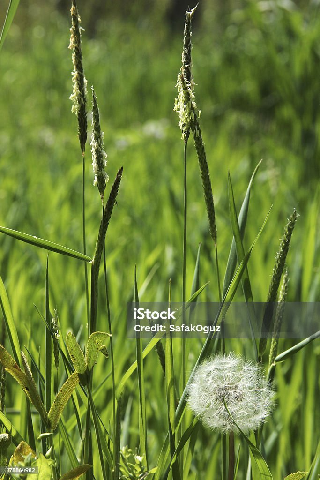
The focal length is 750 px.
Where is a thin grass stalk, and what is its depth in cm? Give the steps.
Location: (83, 240)
Edge pixels: (83, 152), (87, 336)
Apparent span = √((87 - 83)² + (336 - 152)²) = 184 px
Actual span ≈ 10.6 cm
Distance = focal length · actual span / apparent span = 750 · 10.6 / 184 = 43.2 cm
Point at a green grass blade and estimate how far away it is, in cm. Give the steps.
Location: (141, 387)
Edge pixels: (135, 266), (146, 467)
Apparent span = √((146 - 135)² + (467 - 266)²) = 201 px
Actual span ≈ 11.7 cm
Distance = focal length · actual span / apparent span = 750 · 11.7 / 201 = 43.7 cm
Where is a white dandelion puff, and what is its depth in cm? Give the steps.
Location: (233, 391)
Edge pixels: (192, 377), (270, 413)
Apparent span = √((270 - 192)² + (413 - 377)²) = 86 px
Actual span ≈ 5.0 cm
Distance = focal length · actual span / apparent span = 750 · 5.0 / 86 = 43.6 cm
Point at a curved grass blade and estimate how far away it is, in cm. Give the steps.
Location: (239, 257)
Edge pixels: (227, 172), (256, 359)
Apparent span = √((256 - 227)² + (359 - 172)²) = 189 px
Actual span ≈ 11.2 cm
Distance = focal length · actual span / apparent span = 750 · 11.2 / 189 = 44.4 cm
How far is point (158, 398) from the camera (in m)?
0.582
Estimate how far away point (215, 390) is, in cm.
43.4
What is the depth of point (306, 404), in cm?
54.3
